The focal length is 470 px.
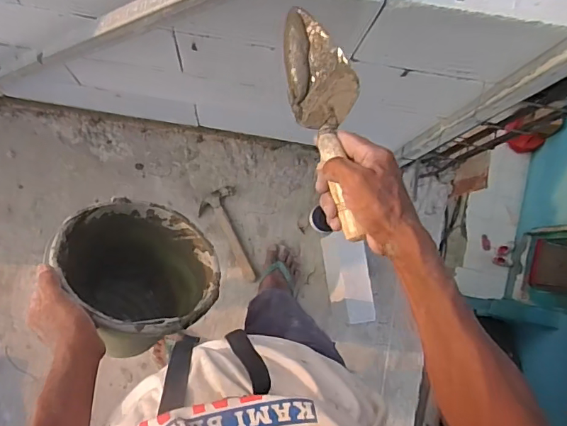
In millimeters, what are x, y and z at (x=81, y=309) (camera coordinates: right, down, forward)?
(-254, 121, 560)

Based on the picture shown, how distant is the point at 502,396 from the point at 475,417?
0.096 ft

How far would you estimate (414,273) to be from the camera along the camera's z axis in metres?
0.464

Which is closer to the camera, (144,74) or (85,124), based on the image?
(144,74)

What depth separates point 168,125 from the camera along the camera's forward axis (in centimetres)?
143.7

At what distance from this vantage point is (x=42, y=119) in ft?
4.526

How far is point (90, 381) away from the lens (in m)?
0.521

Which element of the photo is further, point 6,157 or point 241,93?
point 6,157

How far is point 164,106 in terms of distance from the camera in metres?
1.246

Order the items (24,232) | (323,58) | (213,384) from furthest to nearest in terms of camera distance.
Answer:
(24,232) → (323,58) → (213,384)

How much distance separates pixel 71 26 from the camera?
31.06 inches

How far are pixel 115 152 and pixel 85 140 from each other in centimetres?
9.8

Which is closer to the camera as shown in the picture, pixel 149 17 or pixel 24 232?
pixel 149 17

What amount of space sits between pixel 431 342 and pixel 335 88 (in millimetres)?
303

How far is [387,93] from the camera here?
1.264 m

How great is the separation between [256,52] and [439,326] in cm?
79.3

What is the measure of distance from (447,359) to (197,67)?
2.942 ft

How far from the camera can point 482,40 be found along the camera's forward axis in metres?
0.910

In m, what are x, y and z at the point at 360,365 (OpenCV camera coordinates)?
(0.224, 0.459, 1.433)

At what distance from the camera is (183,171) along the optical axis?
1430 mm

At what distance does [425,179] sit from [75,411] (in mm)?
1305

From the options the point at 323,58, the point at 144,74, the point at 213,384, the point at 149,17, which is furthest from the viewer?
the point at 144,74

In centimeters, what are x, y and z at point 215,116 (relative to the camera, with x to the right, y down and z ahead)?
(-18.8, -26.2, 127.0)
